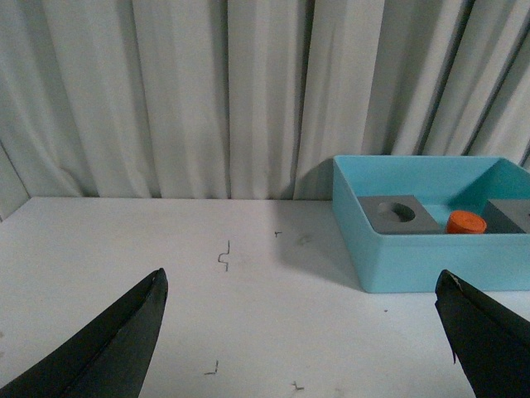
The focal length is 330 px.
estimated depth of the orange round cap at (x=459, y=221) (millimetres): 455
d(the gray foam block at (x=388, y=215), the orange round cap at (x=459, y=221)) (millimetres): 94
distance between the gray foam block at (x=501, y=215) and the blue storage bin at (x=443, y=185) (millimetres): 153
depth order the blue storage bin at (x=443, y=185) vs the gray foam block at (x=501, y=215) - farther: blue storage bin
